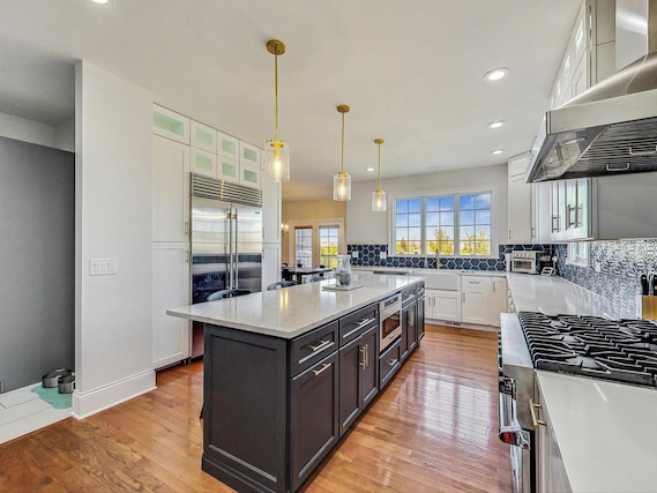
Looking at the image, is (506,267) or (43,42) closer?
(43,42)

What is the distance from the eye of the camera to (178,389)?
279 centimetres

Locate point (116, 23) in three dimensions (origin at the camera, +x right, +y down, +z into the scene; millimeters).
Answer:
(-1326, -1397, 1967)

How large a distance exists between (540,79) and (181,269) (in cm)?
373

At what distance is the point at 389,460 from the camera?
5.97 feet

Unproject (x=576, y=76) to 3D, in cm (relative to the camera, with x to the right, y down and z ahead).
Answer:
(148, -101, 174)

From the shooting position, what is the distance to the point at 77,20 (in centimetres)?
195

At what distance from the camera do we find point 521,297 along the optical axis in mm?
2448

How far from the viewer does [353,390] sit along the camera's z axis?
6.70ft

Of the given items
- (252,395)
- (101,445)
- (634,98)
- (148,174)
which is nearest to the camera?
(634,98)

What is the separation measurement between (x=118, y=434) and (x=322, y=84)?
118 inches

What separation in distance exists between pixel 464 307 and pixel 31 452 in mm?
4786

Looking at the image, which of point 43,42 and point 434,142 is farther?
point 434,142

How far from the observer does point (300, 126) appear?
11.2 ft

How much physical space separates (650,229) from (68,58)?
3.82m

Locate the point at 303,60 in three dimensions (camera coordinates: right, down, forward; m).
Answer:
(-0.18, -1.36, 2.23)

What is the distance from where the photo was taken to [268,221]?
4376 mm

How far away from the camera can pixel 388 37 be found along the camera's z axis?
6.47 ft

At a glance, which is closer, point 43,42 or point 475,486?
point 475,486

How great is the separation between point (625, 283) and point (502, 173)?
11.5 feet

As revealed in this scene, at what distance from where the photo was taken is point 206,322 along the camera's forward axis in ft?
5.46

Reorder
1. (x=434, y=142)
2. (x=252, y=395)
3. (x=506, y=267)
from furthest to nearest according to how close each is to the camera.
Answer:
(x=506, y=267)
(x=434, y=142)
(x=252, y=395)

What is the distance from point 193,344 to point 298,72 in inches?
115
